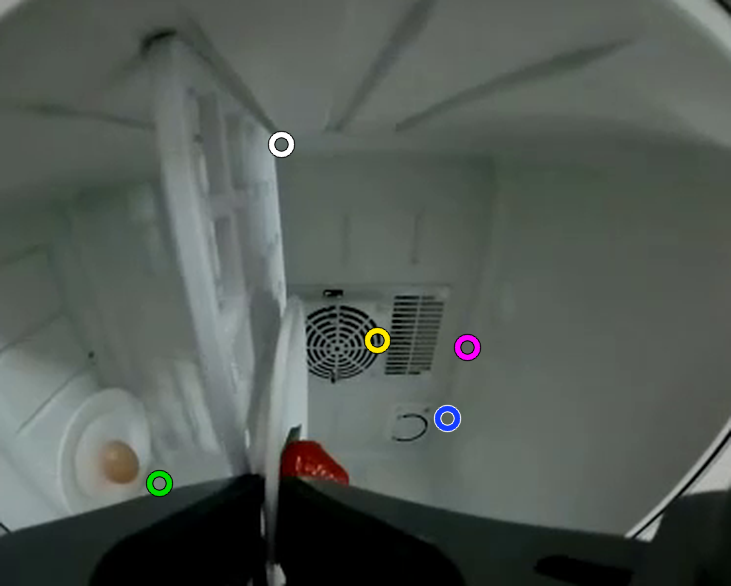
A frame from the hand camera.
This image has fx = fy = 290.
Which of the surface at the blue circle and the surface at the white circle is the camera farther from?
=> the surface at the blue circle
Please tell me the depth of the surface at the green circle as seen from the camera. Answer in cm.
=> approximately 24.5 cm
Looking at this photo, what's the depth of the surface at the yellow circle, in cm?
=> approximately 27.2 cm
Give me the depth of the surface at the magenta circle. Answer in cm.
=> approximately 29.2 cm
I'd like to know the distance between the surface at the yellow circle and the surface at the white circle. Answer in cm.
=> approximately 18.0 cm
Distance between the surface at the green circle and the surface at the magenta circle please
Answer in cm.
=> approximately 37.8 cm
